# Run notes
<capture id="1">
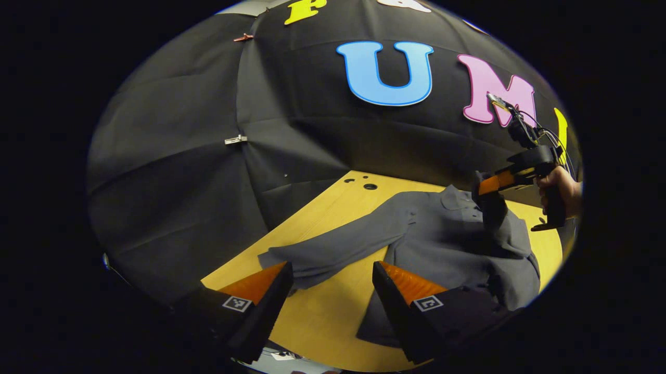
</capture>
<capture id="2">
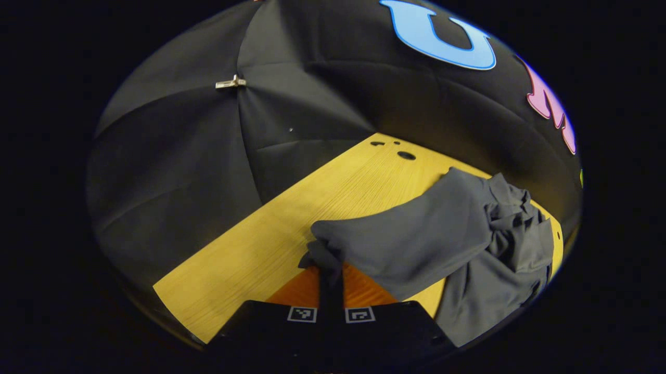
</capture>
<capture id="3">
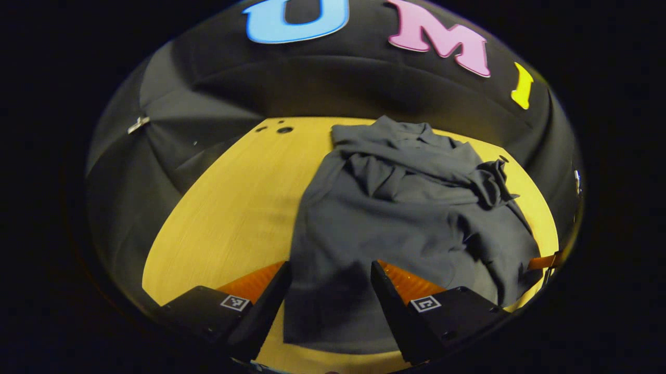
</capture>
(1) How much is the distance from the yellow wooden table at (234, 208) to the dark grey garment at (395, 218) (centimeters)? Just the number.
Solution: 26.1
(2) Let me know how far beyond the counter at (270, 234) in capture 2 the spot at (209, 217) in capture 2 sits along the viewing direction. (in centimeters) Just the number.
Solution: 25.8
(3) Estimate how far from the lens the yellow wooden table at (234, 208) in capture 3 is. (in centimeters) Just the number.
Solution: 25.4
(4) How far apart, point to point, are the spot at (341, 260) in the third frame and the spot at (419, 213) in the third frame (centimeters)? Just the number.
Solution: 12.5
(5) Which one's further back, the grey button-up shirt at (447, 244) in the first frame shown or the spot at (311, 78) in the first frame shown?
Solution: spot at (311, 78) in the first frame shown
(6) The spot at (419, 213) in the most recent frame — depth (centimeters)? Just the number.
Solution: 20.4
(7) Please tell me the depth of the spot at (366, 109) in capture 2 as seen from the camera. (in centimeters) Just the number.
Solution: 48.2
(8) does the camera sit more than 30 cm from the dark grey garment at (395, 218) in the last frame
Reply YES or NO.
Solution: NO.
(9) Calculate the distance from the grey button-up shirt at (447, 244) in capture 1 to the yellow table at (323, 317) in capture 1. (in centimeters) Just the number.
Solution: 31.4
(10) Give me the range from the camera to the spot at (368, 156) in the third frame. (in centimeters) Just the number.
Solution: 28.2
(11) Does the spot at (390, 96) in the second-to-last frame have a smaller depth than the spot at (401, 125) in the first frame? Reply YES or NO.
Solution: YES.
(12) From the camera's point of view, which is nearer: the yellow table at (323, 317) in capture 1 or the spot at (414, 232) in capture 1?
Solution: yellow table at (323, 317) in capture 1
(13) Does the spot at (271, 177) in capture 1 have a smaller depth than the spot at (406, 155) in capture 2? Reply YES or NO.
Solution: NO.
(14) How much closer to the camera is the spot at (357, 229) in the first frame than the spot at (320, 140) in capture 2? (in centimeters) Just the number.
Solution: 17.3
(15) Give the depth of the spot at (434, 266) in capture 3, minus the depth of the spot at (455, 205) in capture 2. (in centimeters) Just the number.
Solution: -7.4
